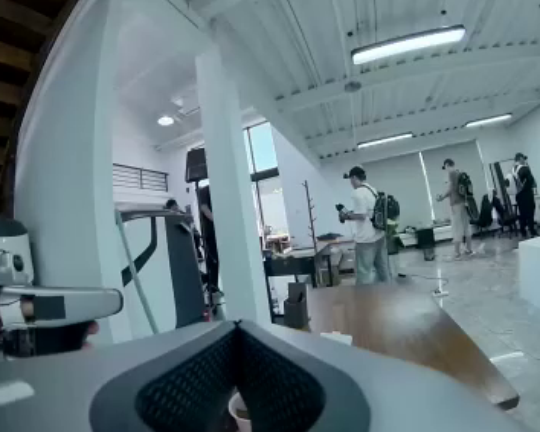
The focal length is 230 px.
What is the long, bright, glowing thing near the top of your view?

A ceiling light.

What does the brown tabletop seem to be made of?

It seems to be made of wood.

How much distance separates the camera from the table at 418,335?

2.0 feet

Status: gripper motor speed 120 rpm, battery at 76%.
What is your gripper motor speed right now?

120 rpm.

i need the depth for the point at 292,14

5.3 feet

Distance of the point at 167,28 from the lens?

4.0 feet

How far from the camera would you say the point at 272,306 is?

6.3 feet

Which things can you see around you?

I can see a brown table, several people, some with backpacks, a white pillar, a coat stand, ceiling lights and my gripper.

